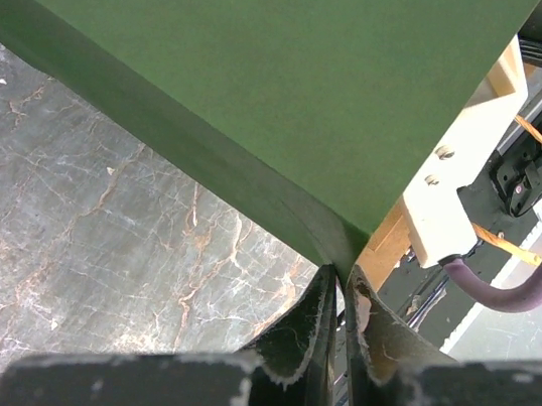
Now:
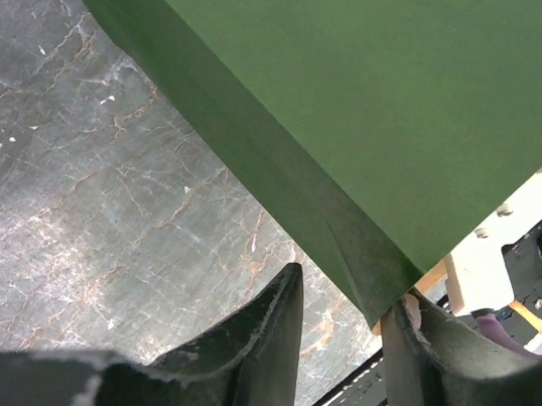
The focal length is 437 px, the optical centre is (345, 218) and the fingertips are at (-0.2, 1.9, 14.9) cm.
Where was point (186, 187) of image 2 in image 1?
[109, 168]
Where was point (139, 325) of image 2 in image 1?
[86, 320]
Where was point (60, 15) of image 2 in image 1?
out of view
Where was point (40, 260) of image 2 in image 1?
out of view
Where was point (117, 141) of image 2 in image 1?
[19, 128]
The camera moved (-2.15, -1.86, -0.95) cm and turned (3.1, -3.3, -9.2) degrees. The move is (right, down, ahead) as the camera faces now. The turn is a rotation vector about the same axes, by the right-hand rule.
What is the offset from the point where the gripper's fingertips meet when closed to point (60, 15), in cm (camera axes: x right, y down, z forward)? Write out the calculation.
Match in image 1: out of view, so can't triangulate
Estimated depth: about 26.0 cm
Right of the camera: about -17.2 cm
Down from the camera: about -12.2 cm
Offset = (right, down, depth) - fingertips = (-17.2, -12.2, 26.0) - (-0.2, 1.9, 14.9) = (-17.0, -14.1, 11.1) cm
Would the fingertips close on that exact spot? no
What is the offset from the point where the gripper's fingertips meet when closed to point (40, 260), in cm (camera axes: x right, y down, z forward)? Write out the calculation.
Match in image 1: out of view, so can't triangulate
Estimated depth: about 27.4 cm
Right of the camera: about -19.3 cm
Down from the camera: about 2.7 cm
Offset = (right, down, depth) - fingertips = (-19.3, 2.7, 27.4) - (-0.2, 1.9, 14.9) = (-19.1, 0.8, 12.5) cm
Would the fingertips close on that exact spot? no
